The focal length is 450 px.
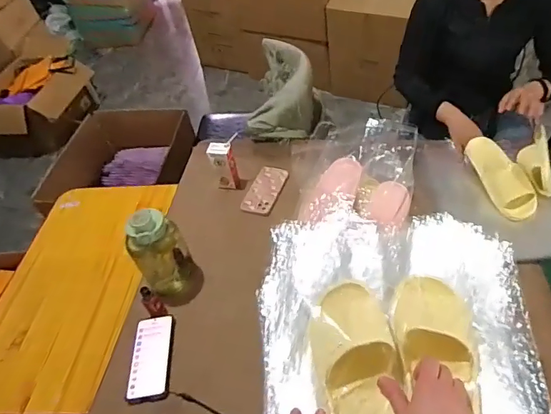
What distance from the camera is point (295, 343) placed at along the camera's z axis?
2.112 ft

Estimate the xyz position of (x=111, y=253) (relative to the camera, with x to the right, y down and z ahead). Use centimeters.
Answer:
(-40.2, 11.0, 118.2)

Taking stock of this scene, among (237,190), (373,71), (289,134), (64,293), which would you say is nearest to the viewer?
(64,293)

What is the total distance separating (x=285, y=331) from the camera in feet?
2.148

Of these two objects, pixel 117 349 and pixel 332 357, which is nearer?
pixel 332 357

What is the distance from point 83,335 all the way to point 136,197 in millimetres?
382

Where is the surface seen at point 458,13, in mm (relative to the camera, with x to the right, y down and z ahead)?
(514, -542, 1161)

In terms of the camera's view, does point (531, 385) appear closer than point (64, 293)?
Yes

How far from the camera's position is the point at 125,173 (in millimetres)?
1788

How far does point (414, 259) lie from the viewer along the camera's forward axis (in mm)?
679

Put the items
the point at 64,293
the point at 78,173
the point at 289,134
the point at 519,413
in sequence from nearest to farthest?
the point at 519,413 < the point at 64,293 < the point at 289,134 < the point at 78,173

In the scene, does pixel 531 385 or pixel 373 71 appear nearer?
pixel 531 385

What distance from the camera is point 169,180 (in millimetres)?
1528

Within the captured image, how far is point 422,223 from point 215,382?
0.793 m

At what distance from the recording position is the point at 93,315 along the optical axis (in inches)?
41.64

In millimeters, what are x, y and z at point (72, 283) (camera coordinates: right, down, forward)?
(-474, 175, 1139)

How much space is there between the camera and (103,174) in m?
1.796

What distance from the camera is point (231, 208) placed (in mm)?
1249

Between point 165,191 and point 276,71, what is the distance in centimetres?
64.9

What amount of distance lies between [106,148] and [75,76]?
2.968 feet

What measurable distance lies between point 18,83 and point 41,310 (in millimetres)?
1943

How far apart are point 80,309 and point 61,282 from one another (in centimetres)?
10.3

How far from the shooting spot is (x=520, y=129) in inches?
55.56
